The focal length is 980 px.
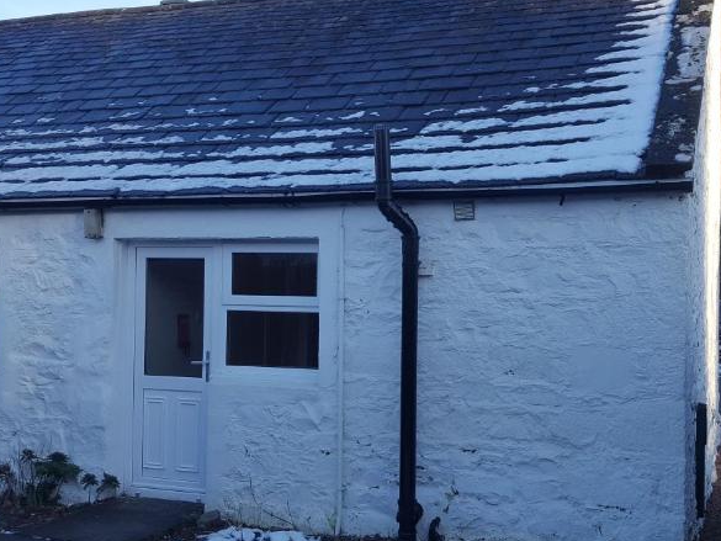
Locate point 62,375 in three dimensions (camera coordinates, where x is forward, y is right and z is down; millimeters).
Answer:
(8759, -2578, 906)

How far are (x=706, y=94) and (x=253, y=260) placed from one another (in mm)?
4432

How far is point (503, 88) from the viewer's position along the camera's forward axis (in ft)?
27.9

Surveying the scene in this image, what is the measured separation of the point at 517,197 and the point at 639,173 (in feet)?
2.98

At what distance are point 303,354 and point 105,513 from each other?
210cm

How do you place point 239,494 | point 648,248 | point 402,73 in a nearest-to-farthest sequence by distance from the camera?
1. point 648,248
2. point 239,494
3. point 402,73

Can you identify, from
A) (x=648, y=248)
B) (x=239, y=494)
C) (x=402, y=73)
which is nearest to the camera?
(x=648, y=248)

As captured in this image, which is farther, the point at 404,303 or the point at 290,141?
the point at 290,141

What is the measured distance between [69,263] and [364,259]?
2.81 metres

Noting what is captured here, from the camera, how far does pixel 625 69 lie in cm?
814

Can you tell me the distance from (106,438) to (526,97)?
15.1 ft

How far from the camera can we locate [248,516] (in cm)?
793

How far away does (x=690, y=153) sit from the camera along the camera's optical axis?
6522 mm

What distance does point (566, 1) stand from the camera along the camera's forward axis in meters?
10.0

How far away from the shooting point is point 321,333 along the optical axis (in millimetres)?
7770

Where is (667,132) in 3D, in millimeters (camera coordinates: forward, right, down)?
(6897, 2214, -997)

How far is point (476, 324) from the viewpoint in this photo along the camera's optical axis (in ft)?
23.7

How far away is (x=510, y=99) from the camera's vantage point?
829 centimetres

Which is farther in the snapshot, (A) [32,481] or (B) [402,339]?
(A) [32,481]

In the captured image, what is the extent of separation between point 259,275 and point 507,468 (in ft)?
8.66

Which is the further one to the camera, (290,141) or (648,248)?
(290,141)

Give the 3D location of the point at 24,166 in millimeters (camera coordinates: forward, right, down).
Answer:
(9530, -3172, -984)

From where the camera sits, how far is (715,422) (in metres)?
11.1
